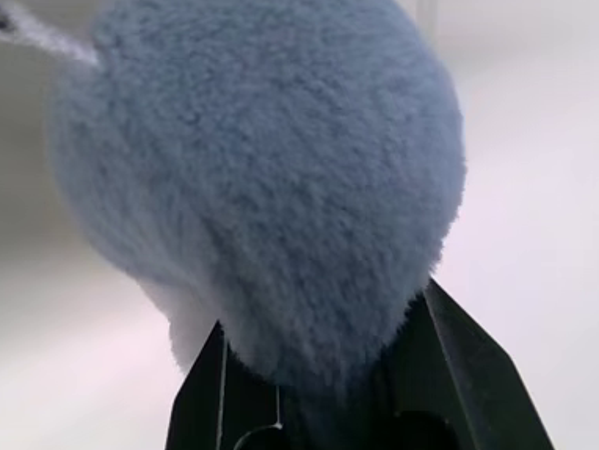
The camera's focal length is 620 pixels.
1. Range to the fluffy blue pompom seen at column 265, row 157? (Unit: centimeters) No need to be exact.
6 cm.
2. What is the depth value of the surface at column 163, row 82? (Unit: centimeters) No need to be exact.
6 cm.
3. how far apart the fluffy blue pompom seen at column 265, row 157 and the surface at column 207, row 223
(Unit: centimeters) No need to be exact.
1 cm.
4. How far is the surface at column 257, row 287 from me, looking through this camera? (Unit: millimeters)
64 mm.
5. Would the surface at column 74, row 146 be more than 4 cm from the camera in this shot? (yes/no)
Yes.
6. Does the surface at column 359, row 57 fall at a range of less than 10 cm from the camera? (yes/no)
Yes.
